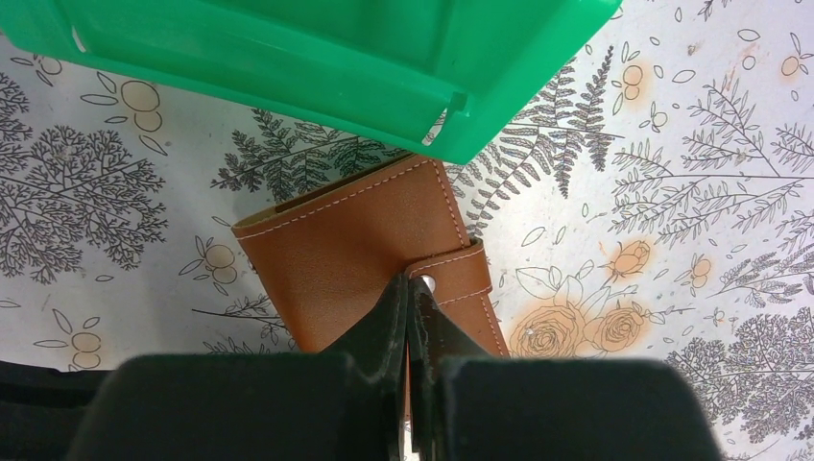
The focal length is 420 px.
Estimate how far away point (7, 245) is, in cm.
13.9
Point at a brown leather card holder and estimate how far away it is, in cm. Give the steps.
Position in the image: (374, 226)
Endpoints: (283, 320), (482, 245)
Apparent size = sqrt((482 - 283)**2 + (320 - 245)**2) = 213 px
Physical size ~ 8.1 cm
Depth = focal length * physical size / apparent size = 420 * 8.1 / 213 = 16.0 cm
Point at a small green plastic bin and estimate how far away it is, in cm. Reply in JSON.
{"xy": [360, 66], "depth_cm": 10.4}
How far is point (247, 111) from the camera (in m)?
0.14
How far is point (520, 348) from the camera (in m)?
0.20
